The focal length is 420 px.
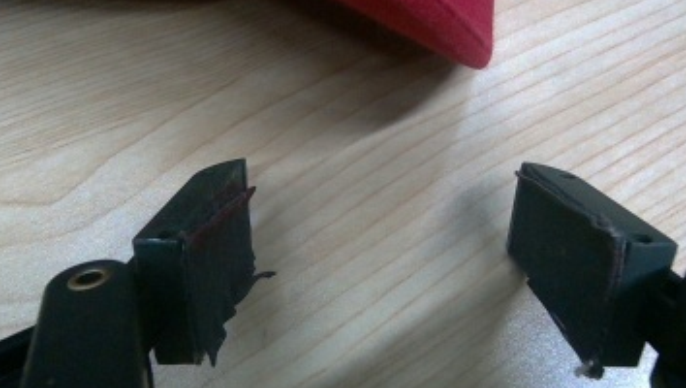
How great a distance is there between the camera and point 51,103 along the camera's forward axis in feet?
0.39

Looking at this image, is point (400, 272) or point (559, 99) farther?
point (559, 99)

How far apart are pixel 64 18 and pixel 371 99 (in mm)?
102

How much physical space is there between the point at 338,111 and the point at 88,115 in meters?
0.07

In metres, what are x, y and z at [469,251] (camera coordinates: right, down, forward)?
(0.031, 0.014, 0.102)

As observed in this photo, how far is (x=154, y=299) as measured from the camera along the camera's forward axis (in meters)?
0.06

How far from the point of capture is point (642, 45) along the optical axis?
0.13 meters

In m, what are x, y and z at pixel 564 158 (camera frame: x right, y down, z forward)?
(0.060, -0.010, 0.113)

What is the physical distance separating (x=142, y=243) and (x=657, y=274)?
0.08 metres

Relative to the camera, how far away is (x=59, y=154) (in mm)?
111

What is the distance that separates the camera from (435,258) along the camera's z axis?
0.333 feet

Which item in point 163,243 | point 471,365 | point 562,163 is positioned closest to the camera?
point 163,243

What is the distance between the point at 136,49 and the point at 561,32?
13.3 centimetres

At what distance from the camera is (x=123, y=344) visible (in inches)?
2.01

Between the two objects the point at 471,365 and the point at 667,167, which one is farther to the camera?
the point at 667,167

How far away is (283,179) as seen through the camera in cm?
10.9

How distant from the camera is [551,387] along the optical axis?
91 mm

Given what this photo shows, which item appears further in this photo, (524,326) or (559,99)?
(559,99)

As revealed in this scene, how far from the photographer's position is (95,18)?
0.13 metres

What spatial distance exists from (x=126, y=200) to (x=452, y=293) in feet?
0.27

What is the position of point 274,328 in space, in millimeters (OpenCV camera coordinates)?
(-15, 30, 94)

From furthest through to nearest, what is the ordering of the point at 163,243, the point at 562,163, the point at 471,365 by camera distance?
the point at 562,163
the point at 471,365
the point at 163,243
